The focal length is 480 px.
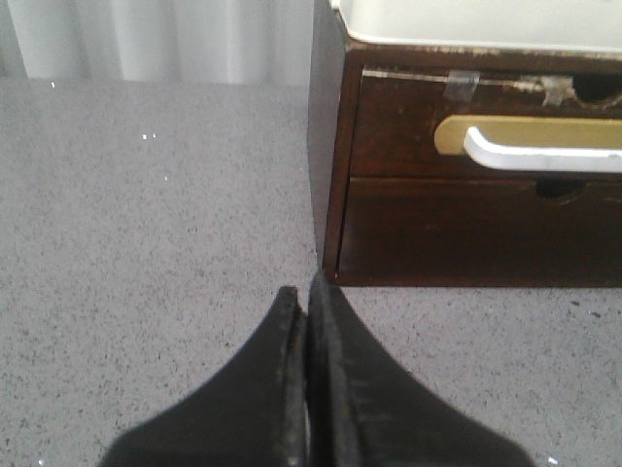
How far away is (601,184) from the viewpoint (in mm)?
358

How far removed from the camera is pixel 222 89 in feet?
2.501

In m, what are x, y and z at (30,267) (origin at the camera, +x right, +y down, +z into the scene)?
(-0.247, 0.048, 0.422)

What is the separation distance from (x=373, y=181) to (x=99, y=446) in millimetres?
251

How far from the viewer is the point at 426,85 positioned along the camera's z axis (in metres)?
0.306

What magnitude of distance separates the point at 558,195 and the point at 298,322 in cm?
31.7

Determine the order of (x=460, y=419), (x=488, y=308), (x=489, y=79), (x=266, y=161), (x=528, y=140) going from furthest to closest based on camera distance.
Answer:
1. (x=266, y=161)
2. (x=488, y=308)
3. (x=528, y=140)
4. (x=489, y=79)
5. (x=460, y=419)

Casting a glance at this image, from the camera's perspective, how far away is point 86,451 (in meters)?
0.299

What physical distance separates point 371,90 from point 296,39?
0.475 meters

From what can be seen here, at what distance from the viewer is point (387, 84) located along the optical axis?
306 millimetres

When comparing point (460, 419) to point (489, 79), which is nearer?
point (460, 419)

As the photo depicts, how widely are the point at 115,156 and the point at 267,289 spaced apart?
293 millimetres

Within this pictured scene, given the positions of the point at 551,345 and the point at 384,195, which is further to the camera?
the point at 551,345

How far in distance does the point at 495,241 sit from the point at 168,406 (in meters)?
0.276

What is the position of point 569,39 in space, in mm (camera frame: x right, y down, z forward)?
(159, -107, 298)

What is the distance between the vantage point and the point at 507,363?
0.366 m

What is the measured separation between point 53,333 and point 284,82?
0.536m

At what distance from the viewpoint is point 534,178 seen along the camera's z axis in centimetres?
35.2

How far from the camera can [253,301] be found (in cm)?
40.3

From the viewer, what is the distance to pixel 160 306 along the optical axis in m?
0.393

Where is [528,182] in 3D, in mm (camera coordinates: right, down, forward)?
(160, -22, 354)

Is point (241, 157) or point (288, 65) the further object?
point (288, 65)

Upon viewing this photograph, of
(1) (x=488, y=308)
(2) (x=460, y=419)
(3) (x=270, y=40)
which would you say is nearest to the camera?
(2) (x=460, y=419)
